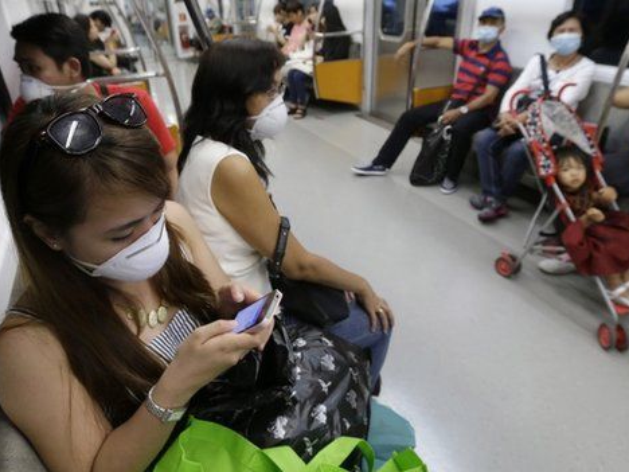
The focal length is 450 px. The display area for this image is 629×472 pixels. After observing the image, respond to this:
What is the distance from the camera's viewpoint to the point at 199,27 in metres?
2.01

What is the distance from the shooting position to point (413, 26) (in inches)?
195

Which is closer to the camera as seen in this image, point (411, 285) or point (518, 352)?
point (518, 352)

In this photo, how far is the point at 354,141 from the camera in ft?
17.0

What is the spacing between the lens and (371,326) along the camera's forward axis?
1.50 metres

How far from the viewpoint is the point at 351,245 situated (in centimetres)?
305

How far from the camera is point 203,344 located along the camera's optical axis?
0.77 metres

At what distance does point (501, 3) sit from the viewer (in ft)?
12.3

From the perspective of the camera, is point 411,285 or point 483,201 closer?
point 411,285

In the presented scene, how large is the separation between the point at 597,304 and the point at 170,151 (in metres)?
2.34

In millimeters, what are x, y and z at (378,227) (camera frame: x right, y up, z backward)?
(470, 59, -3269)

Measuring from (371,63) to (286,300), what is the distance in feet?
16.7

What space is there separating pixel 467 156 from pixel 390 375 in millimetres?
2482

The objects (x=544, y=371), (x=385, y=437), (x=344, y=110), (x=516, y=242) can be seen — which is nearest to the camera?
(x=385, y=437)

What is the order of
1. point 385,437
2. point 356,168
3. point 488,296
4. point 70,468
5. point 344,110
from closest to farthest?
point 70,468 → point 385,437 → point 488,296 → point 356,168 → point 344,110

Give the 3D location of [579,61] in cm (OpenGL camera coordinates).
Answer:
(188, 124, -305)

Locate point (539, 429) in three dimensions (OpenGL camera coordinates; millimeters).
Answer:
(876, -752, -1693)

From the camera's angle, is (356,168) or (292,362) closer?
(292,362)

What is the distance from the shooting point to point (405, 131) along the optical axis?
4178mm

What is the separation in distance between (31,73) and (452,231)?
8.48 feet

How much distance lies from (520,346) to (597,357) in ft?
1.12

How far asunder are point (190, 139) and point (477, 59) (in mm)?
3132

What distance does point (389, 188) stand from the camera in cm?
392
